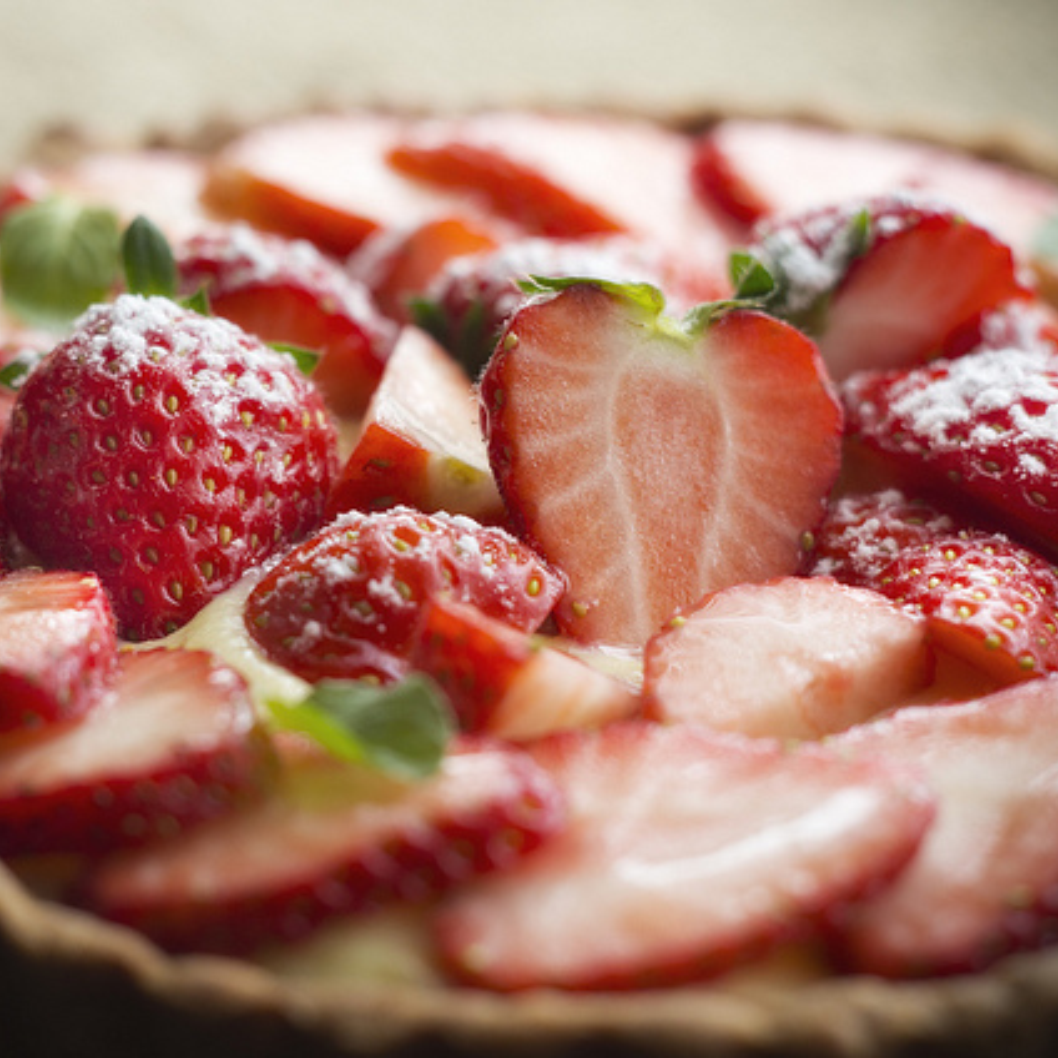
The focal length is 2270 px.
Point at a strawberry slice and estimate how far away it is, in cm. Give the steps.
Location: (328, 852)
Opposite edges: (83, 902), (557, 792)
Span in pixels = √((557 - 83)² + (902 - 792)²) = 487 px
Physical span ≈ 3.9 cm
Distance from the camera = focal length · physical span / span in pixels = 2270 · 3.9 / 487 = 18.2 cm
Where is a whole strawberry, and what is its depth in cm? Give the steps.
Location: (163, 457)
Opposite edges: (1, 480), (333, 435)
Span in pixels = √((333 - 1)² + (480 - 435)²) = 335 px
Physical span ≈ 3.2 cm
Distance from the camera = focal length · physical span / span in pixels = 2270 · 3.2 / 335 = 21.7 cm
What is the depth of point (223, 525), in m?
0.214
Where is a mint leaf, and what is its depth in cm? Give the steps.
Location: (375, 724)
Opposite edges: (268, 707), (452, 732)
Span in pixels = √((452 - 268)² + (732 - 707)²) = 186 px
Physical span ≈ 1.5 cm
Distance from the camera = focal length · physical span / span in pixels = 2270 · 1.5 / 186 = 18.3 cm
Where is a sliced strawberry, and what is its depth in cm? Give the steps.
Location: (682, 859)
Opposite edges: (437, 934), (917, 789)
Span in pixels = √((917 - 437)² + (934 - 789)²) = 501 px
Physical span ≈ 4.0 cm
Distance from the camera = focal length · physical span / span in pixels = 2270 · 4.0 / 501 = 18.1 cm
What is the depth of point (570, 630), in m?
0.216
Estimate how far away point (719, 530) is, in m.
0.220
